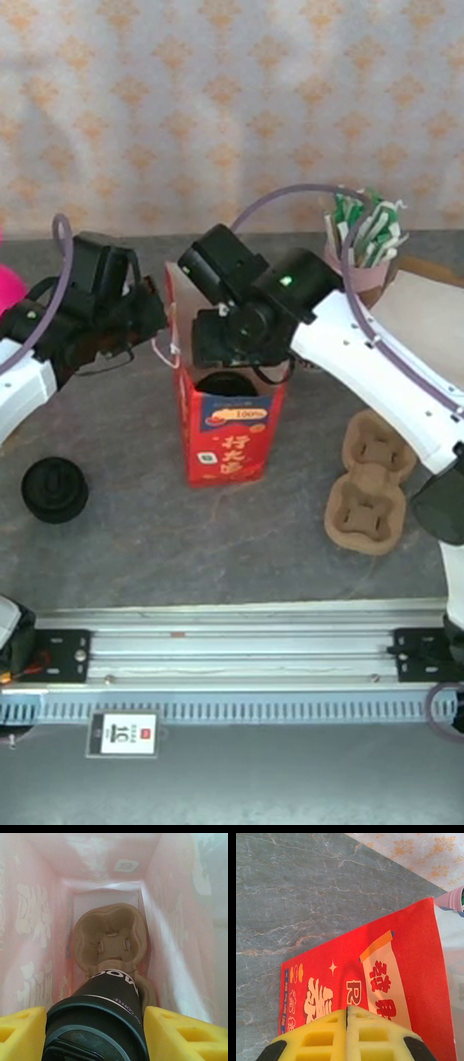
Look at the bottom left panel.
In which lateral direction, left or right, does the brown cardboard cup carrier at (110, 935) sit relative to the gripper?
Going by the photo, right.
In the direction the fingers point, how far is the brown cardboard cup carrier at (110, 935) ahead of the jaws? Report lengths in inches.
7.5 inches forward.
